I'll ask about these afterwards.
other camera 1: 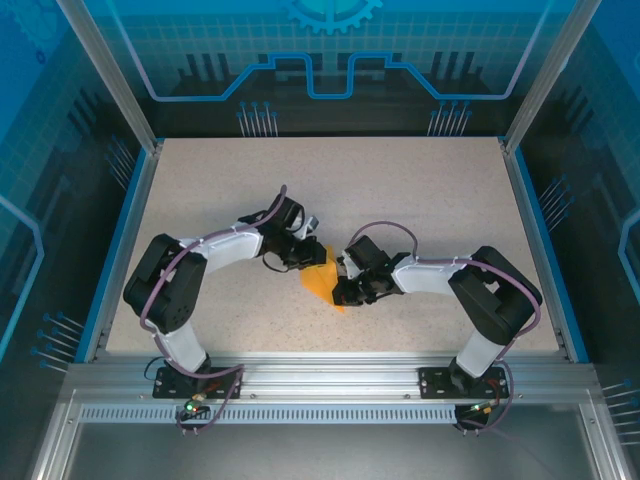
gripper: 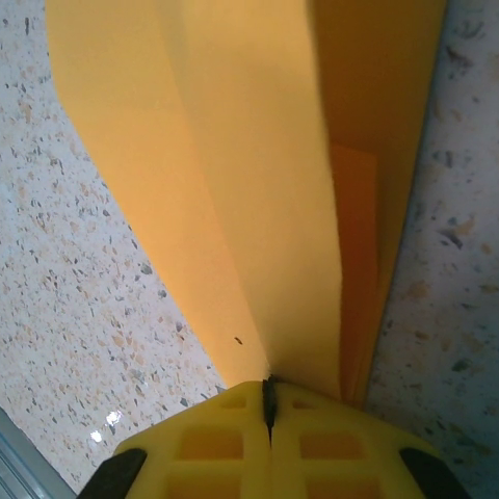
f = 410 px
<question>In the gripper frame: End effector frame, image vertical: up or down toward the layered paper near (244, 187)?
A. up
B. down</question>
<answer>A. up</answer>
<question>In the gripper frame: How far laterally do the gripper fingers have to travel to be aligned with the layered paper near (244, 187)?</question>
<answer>left 0.006 meters</answer>
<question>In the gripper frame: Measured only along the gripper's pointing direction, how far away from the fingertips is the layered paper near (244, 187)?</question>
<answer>0.007 meters</answer>
